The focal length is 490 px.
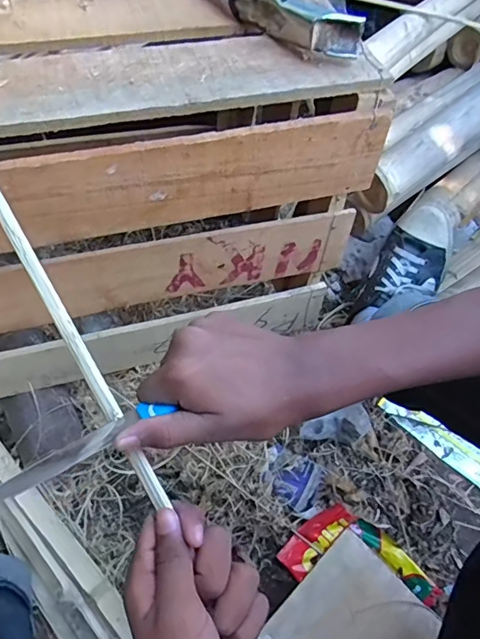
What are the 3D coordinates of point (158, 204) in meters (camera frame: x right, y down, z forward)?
(-0.072, -0.101, 0.440)

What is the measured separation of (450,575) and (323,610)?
17.6 cm

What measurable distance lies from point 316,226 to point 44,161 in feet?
0.915

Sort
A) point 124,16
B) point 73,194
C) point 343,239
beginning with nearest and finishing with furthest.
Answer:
1. point 73,194
2. point 124,16
3. point 343,239

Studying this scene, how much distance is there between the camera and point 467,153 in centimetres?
81.5

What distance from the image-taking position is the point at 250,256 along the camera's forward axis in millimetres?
541

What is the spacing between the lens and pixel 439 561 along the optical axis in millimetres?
613

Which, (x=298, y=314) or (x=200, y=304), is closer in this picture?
(x=298, y=314)

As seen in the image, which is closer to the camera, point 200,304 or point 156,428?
point 156,428

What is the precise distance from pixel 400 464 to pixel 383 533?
0.322 ft

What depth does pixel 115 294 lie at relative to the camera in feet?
1.746

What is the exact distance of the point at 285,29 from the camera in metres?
0.430

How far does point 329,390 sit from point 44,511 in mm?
440

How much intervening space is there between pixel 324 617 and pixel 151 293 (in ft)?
1.438

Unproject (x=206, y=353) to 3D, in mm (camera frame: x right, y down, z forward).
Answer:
(-20, 21, 291)

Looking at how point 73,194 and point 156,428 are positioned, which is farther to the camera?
point 73,194

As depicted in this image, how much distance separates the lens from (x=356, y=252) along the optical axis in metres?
0.795

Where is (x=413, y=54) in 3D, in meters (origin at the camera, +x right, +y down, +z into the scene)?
(0.252, -0.380, 0.717)

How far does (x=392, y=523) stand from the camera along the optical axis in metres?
0.640

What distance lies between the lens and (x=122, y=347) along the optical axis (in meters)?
0.580

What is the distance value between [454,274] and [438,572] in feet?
1.424

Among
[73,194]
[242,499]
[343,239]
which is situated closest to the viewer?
[73,194]

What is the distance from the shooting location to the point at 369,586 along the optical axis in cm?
58.7
